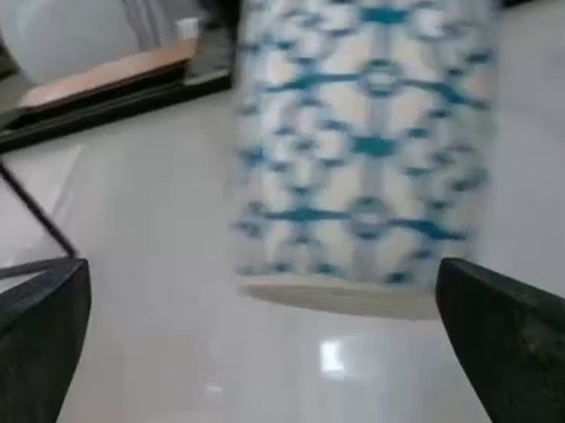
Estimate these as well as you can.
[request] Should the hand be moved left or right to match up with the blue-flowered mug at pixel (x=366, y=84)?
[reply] Right.
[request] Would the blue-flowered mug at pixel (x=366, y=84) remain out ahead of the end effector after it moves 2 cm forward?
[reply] Yes.
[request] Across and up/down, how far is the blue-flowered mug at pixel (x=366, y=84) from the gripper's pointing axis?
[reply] 2.7 cm to the right / 4.0 cm up.
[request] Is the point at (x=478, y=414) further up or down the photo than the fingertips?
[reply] Down.
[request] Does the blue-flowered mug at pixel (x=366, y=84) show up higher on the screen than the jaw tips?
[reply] Yes.
